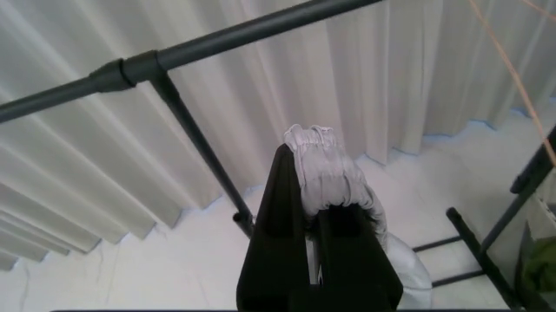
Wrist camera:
How far is pixel <83, 203> from me, looking through this camera? Tell me briefly.
Answer:
Approximately 1.34m.
If you stretched a string from pixel <497, 76> straight to pixel <14, 284>, how long would it be? Tell me briefly.
Answer:
The distance is about 2.68m.
depth from camera for pixel <287, 40>
Tell me briefly.
Answer:
0.97m.
how far away is pixel <287, 40> from pixel <57, 249>
Tell me briefly.
Answer:
I get 1.64m.
Tell me the distance from the viewpoint to pixel <69, 44>. Tell me briefly.
Answer:
I'd estimate 0.82m.
